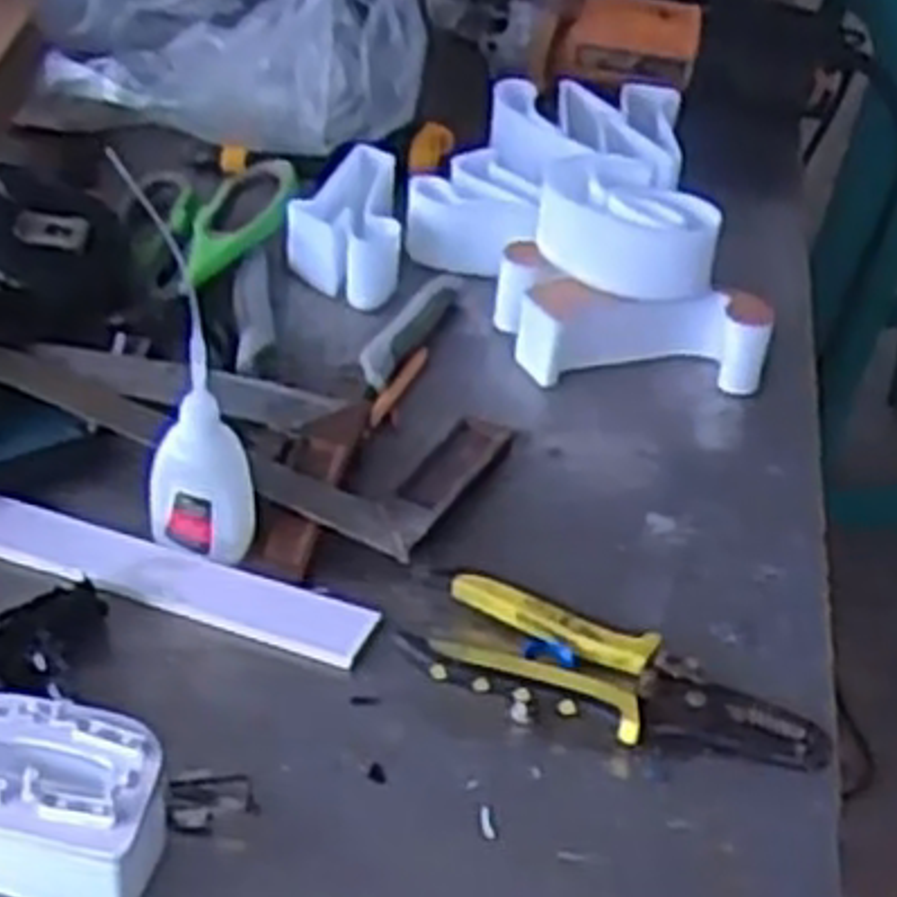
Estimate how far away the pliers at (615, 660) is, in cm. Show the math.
Edges: (415, 629), (817, 769)
True span parallel to the image plane ≈ 17.2 cm
Span in pixels = √((817 − 415)² + (769 − 629)²) = 426 px
Focal length ≈ 1550 px
Depth = focal length × true span ÷ span in pixels = 1550 × 17.2 ÷ 426 = 62.6 cm
